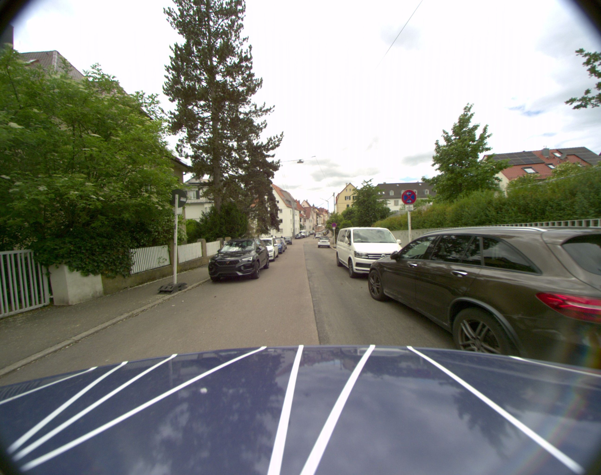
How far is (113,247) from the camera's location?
6.13 m

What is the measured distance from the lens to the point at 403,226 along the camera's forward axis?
1240 cm

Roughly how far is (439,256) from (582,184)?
4.61 m

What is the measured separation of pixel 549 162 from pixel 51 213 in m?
50.7

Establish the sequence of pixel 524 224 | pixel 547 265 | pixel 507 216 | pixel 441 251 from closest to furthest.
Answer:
pixel 547 265 < pixel 441 251 < pixel 524 224 < pixel 507 216

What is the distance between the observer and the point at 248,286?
7.64 metres

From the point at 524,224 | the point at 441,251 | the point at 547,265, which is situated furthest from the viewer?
the point at 524,224

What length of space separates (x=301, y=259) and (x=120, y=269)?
34.1ft

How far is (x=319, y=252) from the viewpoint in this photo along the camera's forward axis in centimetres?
2179

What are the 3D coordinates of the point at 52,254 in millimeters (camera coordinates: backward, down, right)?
(-4736, 319, -5579)

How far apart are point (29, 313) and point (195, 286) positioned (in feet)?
12.4

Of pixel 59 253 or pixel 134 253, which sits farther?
pixel 134 253

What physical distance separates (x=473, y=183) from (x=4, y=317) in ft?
63.8

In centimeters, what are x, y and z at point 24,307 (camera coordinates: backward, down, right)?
(-468, 150, -614)

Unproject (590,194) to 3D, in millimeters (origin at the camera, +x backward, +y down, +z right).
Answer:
(-4443, -965, 6090)

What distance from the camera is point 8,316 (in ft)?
14.4

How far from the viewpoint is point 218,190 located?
15973mm

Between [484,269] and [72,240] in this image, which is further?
[72,240]

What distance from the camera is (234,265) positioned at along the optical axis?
7.56 m

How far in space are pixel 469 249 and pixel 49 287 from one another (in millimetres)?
9038

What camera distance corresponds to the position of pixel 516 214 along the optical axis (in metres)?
5.84

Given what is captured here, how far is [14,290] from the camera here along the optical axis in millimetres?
5167
